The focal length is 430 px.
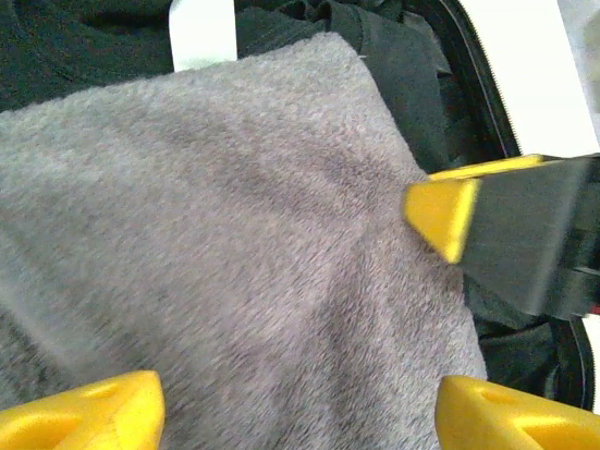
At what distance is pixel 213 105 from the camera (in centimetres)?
17.3

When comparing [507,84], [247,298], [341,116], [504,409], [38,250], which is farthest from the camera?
[507,84]

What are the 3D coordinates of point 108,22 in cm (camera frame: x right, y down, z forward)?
(-9.0, -9.5, 20.2)

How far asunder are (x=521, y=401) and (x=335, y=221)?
0.382ft

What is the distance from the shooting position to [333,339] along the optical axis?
6.92 inches

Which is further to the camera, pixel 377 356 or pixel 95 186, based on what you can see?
pixel 377 356

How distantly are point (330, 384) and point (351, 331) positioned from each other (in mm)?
23

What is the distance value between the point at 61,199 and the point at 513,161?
0.684 ft

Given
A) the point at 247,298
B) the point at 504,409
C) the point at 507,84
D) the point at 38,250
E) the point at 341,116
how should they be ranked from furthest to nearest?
the point at 507,84 > the point at 341,116 > the point at 247,298 > the point at 38,250 > the point at 504,409

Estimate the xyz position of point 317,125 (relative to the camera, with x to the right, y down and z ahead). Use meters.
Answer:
(0.008, -0.044, 0.191)

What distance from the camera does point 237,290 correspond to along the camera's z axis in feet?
0.531

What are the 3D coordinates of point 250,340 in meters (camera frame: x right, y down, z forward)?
(-0.018, 0.043, 0.159)

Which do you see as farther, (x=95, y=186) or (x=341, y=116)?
(x=341, y=116)

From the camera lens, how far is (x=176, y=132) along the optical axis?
0.165 m

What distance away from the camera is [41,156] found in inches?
5.70

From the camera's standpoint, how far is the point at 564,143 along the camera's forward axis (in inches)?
20.02

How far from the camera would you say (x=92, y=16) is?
0.199 m

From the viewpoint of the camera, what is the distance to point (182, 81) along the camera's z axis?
0.172m

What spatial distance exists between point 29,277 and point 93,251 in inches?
0.80

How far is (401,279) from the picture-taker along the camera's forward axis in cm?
19.2

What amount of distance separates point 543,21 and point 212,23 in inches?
19.80

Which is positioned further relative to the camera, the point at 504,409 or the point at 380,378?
the point at 380,378

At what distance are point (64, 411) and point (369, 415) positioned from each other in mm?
128
